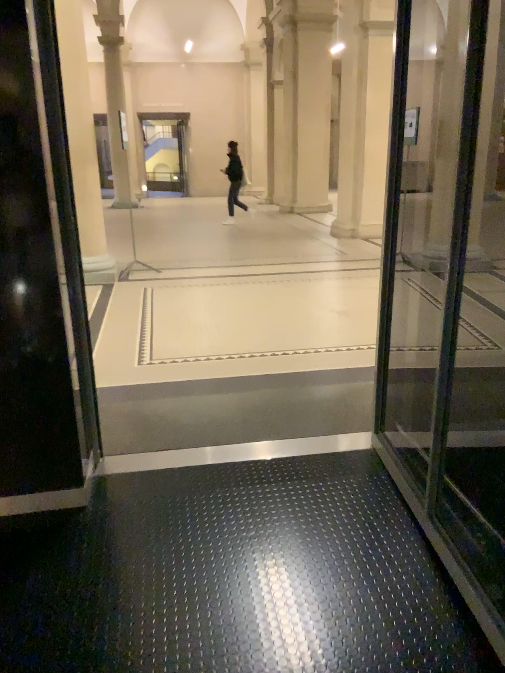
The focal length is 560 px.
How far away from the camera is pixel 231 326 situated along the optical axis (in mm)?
4594

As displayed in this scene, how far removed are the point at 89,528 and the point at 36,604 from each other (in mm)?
379

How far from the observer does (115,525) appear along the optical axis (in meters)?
2.19

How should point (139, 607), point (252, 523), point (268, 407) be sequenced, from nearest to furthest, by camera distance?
point (139, 607)
point (252, 523)
point (268, 407)

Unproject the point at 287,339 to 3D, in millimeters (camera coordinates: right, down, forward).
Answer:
(269, 76, 4285)

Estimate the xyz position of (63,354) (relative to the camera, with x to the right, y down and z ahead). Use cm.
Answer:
(-70, 10, 208)

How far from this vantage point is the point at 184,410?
318cm

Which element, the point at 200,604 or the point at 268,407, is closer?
the point at 200,604

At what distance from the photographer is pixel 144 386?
3492mm

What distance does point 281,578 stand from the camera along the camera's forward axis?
1.94 metres

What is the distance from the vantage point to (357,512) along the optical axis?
2262mm

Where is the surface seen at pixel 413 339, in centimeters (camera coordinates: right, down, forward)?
(122, 8, 423)

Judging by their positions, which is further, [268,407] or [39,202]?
[268,407]

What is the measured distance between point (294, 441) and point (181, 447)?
22.1 inches

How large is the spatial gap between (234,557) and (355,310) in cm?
321

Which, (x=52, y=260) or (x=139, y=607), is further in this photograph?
(x=52, y=260)

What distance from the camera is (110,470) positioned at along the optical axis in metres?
2.55

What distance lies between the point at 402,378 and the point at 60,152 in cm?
230

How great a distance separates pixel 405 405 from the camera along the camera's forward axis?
3041 mm

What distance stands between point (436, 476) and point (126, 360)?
2.37m

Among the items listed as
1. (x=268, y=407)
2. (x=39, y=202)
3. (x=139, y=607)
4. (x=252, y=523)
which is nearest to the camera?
(x=139, y=607)

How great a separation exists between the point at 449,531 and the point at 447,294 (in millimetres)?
873

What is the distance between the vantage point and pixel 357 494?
238 centimetres
